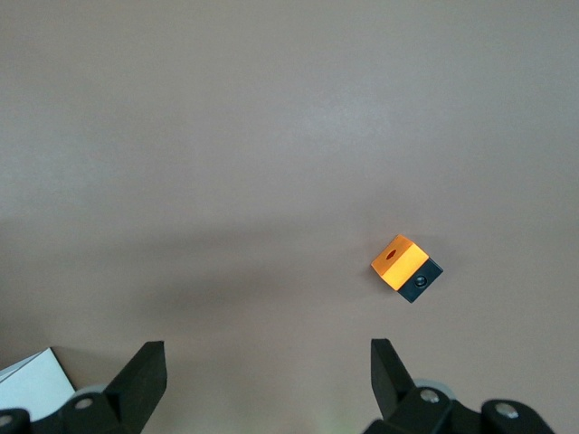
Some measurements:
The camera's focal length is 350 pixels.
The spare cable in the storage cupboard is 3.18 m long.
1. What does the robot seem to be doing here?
It seems to be moving its open gripper over a surface, perhaps to pick up a small object.
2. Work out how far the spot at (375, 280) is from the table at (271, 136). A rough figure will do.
12 inches
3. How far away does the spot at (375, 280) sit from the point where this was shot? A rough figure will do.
24 inches
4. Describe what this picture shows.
A plain greyish surface has a small orange and black block on it, with two black gripper fingers at the bottom and part of a white object in the lower left corner.
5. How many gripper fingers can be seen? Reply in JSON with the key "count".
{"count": 2}
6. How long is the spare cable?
3.18 m
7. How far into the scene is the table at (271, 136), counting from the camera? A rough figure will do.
22 inches
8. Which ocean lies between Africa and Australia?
The Indian Ocean lies between Africa and Australia.
